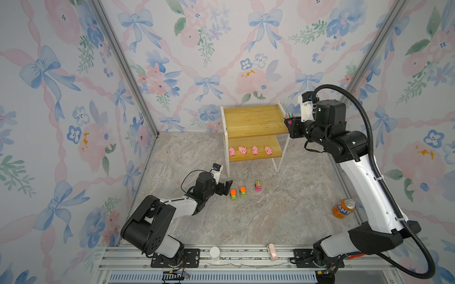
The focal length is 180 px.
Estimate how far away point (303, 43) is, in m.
0.828
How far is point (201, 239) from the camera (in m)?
0.808
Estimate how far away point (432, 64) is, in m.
0.598
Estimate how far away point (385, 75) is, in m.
0.781
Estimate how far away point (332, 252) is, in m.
0.611
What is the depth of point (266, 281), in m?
0.710
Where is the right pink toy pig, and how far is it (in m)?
(268, 150), 0.897 m
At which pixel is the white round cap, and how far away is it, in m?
(215, 252), 0.706 m
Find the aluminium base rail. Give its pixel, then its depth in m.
(220, 264), 0.746 m
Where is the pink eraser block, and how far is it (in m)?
(271, 247), 0.756 m
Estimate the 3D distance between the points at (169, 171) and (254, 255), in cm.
62.7
